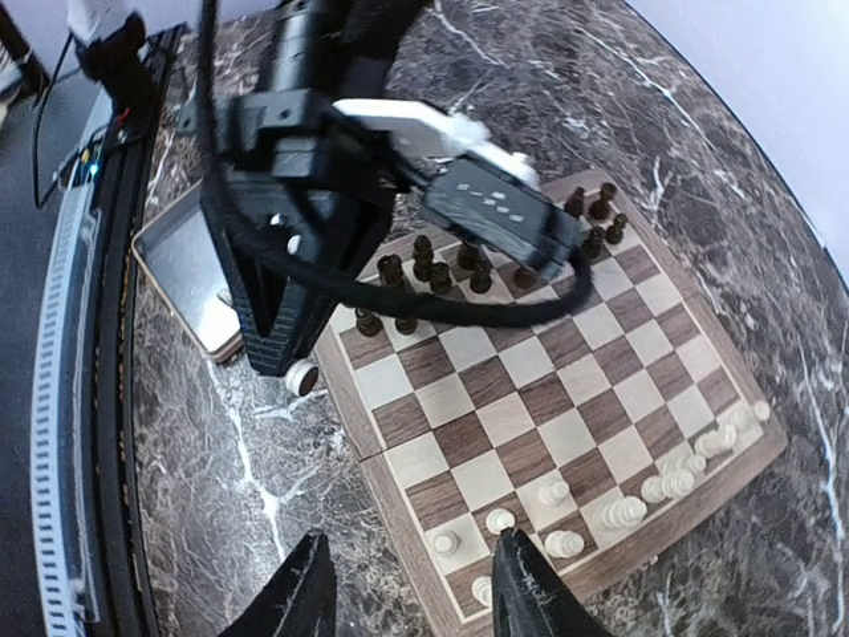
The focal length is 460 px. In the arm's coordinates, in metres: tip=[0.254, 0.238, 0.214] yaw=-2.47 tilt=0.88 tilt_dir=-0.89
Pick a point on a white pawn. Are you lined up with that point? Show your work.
White pawn: at (564, 544)
Where the gripper would land if it went straight down: (421, 530)
Offset right in the picture ≈ 0.083 m
Offset up in the picture ≈ -0.013 m
Picture right, in the arm's axes = (cos(yaw), sin(yaw)) = (cos(-2.47), sin(-2.47)) = (-0.783, -0.622)
Picture up, in the arm's axes = (-sin(yaw), cos(yaw)) = (0.622, -0.783)
Move = offset right × picture right + offset up × picture up = 0.083 × (-0.783, -0.622) + (-0.013) × (0.622, -0.783) = (-0.073, -0.041) m
Target = tip + move = (0.254, 0.238) + (-0.073, -0.041) = (0.181, 0.197) m
Length of the move = √((-0.073)² + (-0.041)²) = 0.084 m
Lined up (within 0.02 m)? 0.084 ≥ 0.02, so no
